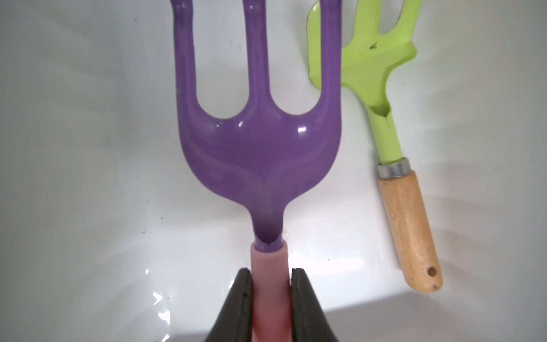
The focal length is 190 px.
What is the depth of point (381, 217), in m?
0.144
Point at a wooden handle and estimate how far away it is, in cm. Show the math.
Location: (401, 195)
Edge pixels: (397, 177), (426, 292)
Size in the image = sqrt((426 - 397)^2 + (292 - 177)^2) = 119 px
Physical size: about 7.7 cm
Distance = focal length * physical size / size in the image = 190 * 7.7 / 119 = 12.3 cm
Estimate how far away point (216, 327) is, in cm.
6.1
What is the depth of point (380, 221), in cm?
14.4
